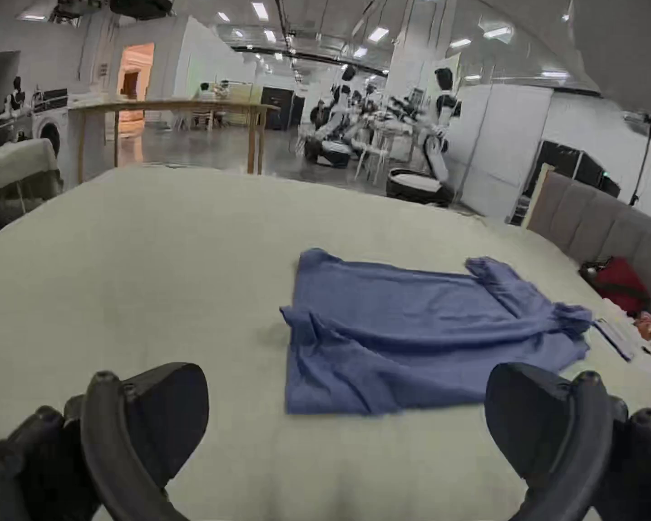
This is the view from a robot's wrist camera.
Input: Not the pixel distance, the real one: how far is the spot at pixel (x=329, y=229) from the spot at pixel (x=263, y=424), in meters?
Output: Just about 0.484 meters.
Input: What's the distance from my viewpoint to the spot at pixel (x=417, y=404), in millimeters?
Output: 249 millimeters or so.
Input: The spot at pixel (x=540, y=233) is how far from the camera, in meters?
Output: Its depth is about 1.001 meters.
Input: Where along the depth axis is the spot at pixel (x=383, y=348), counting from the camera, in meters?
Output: Approximately 0.316 meters.
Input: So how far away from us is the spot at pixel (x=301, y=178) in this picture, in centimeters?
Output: 290.5 centimeters or so.
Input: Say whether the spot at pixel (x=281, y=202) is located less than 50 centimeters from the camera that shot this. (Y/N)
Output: N
